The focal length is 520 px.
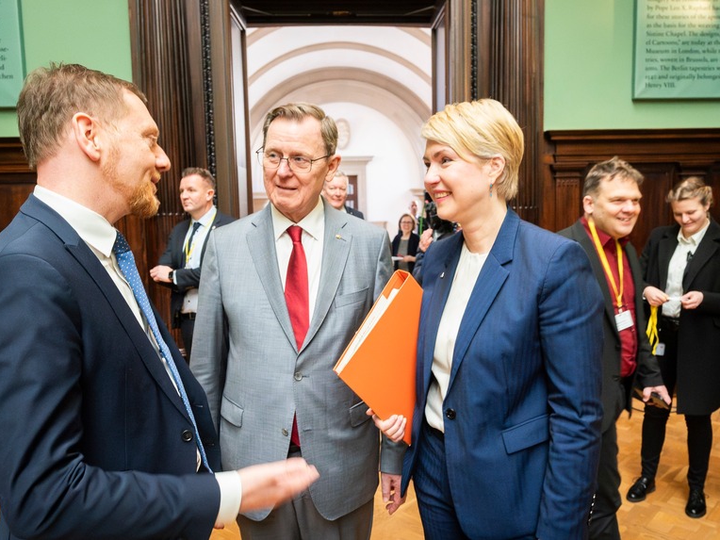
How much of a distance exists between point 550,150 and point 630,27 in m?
1.20

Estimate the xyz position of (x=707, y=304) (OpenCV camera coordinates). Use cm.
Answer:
(190, 19, 281)

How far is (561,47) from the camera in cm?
433

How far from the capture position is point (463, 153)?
52.8 inches

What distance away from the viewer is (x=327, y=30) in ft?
43.8

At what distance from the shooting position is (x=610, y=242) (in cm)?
224

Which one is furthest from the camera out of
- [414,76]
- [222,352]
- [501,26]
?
[414,76]

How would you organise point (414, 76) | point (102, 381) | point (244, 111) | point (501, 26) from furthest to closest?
1. point (414, 76)
2. point (244, 111)
3. point (501, 26)
4. point (102, 381)

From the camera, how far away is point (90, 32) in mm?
4232

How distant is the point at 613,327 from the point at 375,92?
1520cm

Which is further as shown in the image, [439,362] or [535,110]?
[535,110]

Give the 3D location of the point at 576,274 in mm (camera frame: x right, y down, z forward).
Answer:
(528, 12, 1259)

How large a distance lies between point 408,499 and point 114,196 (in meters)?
2.63

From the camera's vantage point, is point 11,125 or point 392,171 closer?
point 11,125

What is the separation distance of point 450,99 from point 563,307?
12.0ft

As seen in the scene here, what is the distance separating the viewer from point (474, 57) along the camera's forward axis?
4281mm

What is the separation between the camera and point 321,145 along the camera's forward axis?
5.27ft

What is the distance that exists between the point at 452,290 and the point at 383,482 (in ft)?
2.10

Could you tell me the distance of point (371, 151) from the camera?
55.5ft

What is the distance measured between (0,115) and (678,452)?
579 centimetres

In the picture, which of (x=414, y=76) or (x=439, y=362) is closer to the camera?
(x=439, y=362)

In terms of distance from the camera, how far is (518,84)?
13.9 ft

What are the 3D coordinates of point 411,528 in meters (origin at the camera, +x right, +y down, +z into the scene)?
(0.27, 1.36, 2.74)
